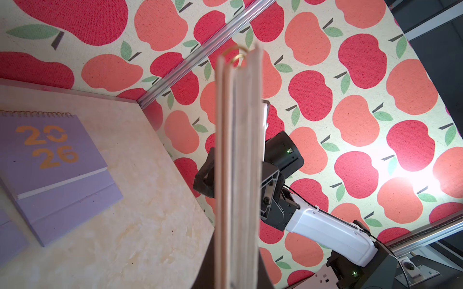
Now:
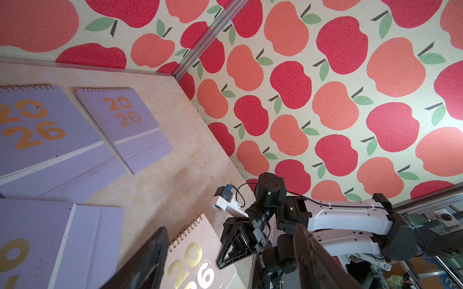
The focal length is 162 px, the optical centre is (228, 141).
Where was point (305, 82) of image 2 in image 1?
[278, 125]
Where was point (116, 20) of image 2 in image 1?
[62, 31]
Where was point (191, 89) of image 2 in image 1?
[158, 119]
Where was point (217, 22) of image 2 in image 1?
[193, 55]
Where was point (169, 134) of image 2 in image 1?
[120, 175]
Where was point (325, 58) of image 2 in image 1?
[296, 104]
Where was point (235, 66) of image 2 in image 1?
[209, 101]
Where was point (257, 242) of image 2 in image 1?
out of view
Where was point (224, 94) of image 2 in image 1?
[195, 127]
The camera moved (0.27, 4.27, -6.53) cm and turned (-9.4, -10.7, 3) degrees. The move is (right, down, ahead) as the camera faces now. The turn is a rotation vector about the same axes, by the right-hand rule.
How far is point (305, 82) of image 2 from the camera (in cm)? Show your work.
Same point in image 1: (278, 125)
Lens distortion: small
Without the rotation = (278, 125) rotated by (9.4, 10.7, -3) degrees = (314, 91)
Disparity in x = 314 − 305 = 9 px, too small to triangulate
Depth ≈ 65.0 cm
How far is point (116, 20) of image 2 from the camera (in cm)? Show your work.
Same point in image 1: (62, 31)
Lens distortion: small, but non-square pixels can throw off triangulation
Depth ≈ 40.6 cm
